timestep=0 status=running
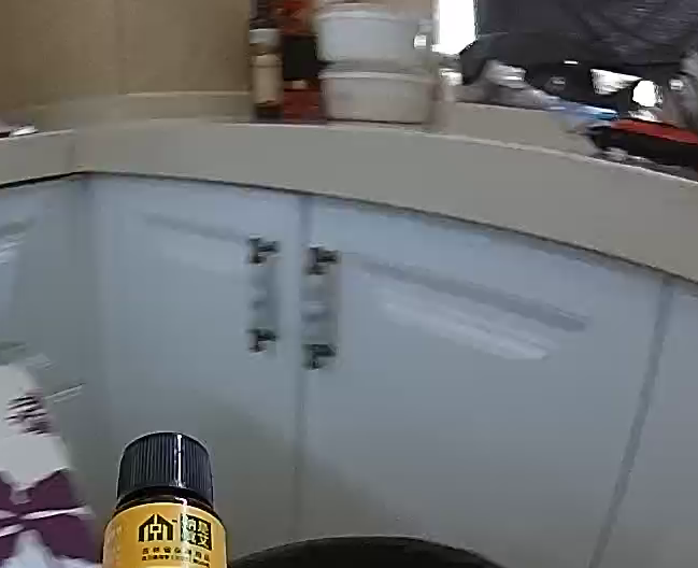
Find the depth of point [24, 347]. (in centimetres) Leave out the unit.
83.2
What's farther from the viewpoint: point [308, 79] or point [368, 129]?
point [308, 79]
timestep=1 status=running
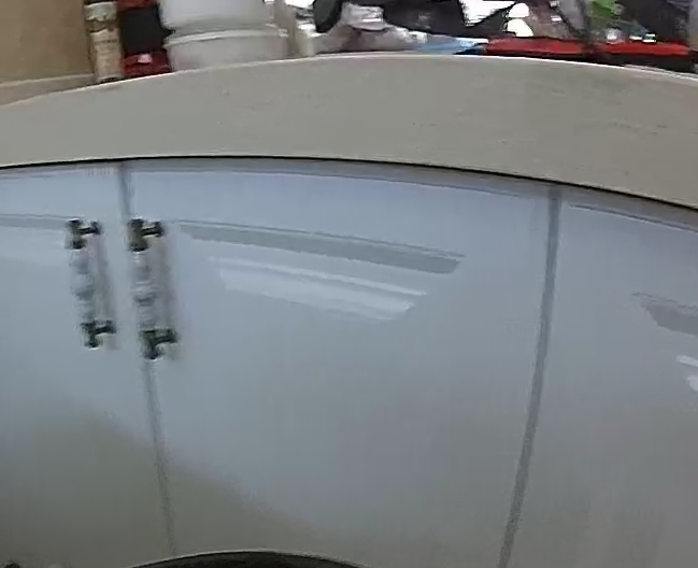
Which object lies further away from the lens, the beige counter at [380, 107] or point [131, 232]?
point [131, 232]
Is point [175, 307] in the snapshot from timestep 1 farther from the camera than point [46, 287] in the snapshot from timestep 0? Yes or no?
No
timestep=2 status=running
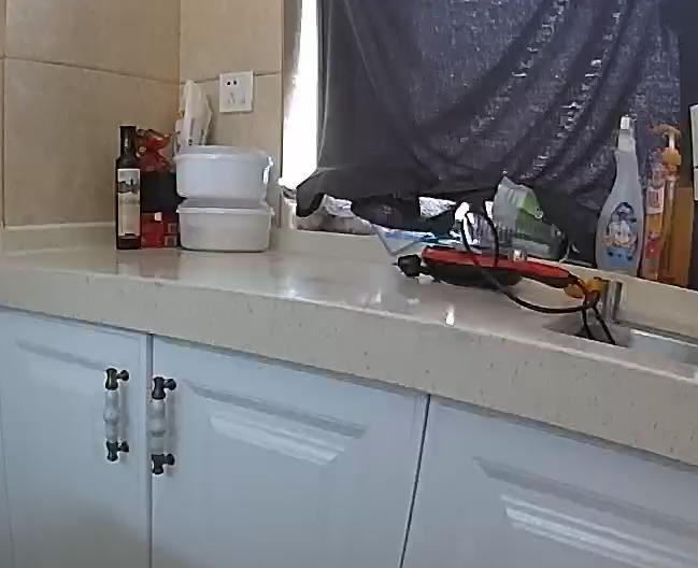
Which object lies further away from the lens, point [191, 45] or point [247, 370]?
point [191, 45]
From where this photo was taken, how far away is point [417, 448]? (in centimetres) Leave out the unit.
59.5
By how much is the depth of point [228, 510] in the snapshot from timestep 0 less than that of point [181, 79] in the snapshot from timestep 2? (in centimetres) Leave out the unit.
59.0
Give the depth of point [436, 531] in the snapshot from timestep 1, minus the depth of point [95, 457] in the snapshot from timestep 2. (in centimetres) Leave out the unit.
-35.3
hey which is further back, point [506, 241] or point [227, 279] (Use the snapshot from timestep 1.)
point [227, 279]
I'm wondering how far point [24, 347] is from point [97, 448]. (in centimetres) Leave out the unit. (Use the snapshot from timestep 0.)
22.7
